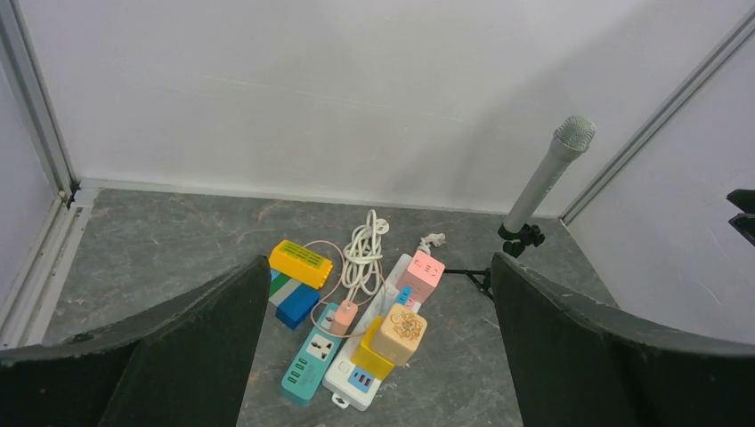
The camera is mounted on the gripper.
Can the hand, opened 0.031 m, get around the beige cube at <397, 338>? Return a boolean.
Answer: False
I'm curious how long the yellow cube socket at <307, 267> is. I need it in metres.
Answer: Approx. 0.103 m
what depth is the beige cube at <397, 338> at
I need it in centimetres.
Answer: Approx. 50.7 cm
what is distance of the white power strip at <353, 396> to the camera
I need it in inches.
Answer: Approx. 21.8 in
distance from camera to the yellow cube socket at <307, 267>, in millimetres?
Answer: Approx. 648 mm
